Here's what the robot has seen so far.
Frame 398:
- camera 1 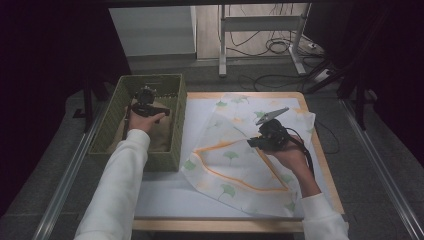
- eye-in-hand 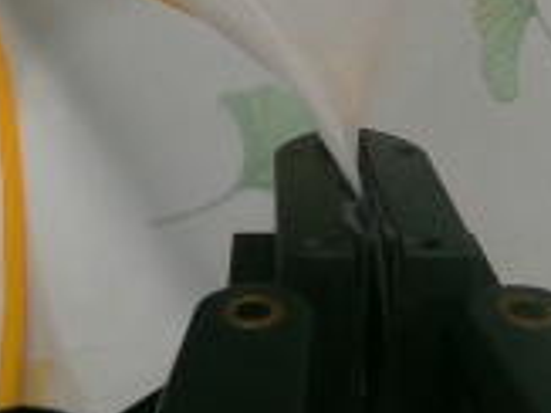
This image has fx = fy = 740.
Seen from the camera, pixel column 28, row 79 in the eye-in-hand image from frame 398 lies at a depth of 24 cm.
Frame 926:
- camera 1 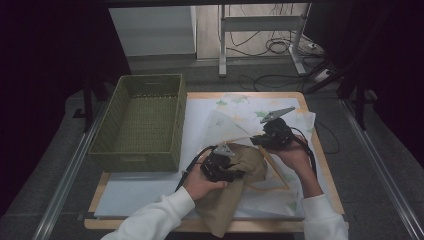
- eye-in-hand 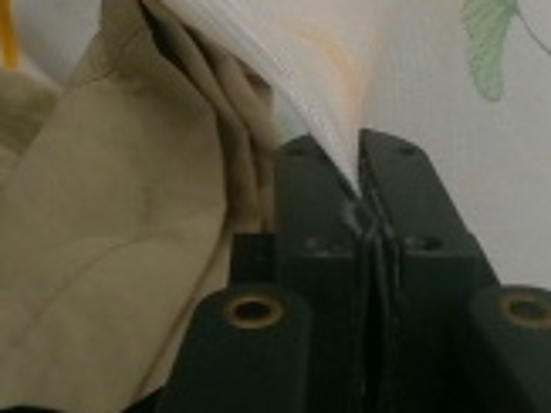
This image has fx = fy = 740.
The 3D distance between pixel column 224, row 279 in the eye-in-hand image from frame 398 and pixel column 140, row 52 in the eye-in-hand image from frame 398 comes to 8 cm.
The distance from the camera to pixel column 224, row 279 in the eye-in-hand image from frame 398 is 21 cm.
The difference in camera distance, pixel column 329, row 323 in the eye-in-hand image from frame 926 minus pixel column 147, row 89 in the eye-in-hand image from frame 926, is -10 cm.
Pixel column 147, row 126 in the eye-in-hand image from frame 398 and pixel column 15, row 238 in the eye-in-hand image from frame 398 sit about 5 cm from each other.
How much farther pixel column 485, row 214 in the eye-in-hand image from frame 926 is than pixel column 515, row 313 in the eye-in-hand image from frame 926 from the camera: 14 cm.
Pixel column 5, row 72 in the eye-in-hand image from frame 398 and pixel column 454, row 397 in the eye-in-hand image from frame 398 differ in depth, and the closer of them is pixel column 454, row 397 in the eye-in-hand image from frame 398.
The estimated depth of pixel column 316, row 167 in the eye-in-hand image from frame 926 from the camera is 10 cm.
